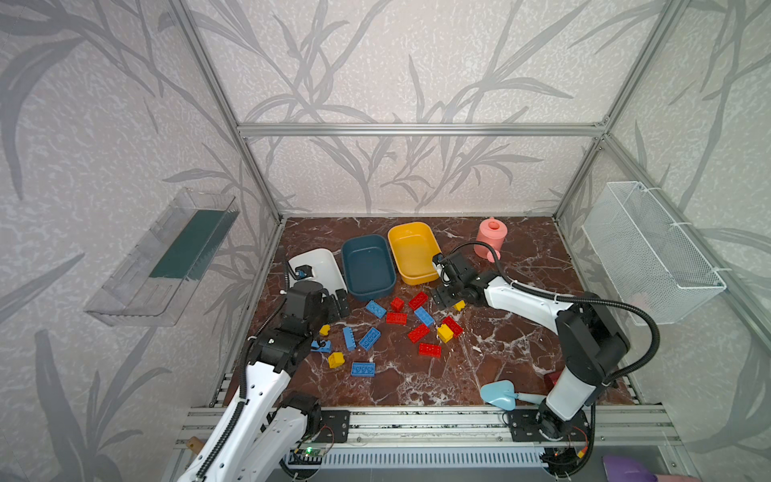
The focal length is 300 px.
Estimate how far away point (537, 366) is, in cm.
84.2
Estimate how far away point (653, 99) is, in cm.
80.6
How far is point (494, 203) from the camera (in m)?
1.24
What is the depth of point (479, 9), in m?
0.74
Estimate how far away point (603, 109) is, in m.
0.94
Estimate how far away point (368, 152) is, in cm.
105.1
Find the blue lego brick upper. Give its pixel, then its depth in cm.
(373, 307), 96.2 cm
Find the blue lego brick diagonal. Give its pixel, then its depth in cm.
(370, 338), 88.1 cm
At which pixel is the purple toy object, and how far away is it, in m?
(617, 468), 0.684 m
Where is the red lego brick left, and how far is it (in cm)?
(398, 318), 92.5 cm
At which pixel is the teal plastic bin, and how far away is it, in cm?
(367, 260), 111.2 cm
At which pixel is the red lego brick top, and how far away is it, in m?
(417, 300), 0.967 m
